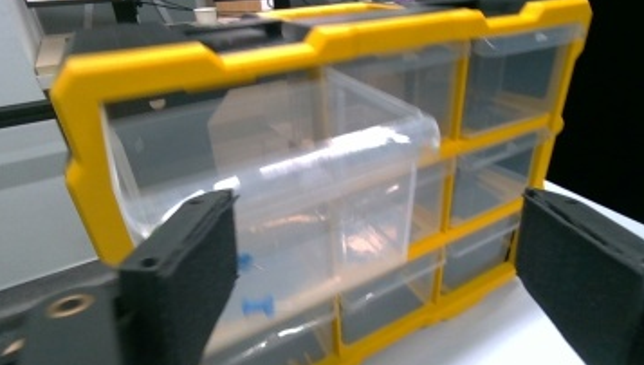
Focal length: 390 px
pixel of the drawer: column 332, row 190
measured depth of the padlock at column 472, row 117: No padlock in view.
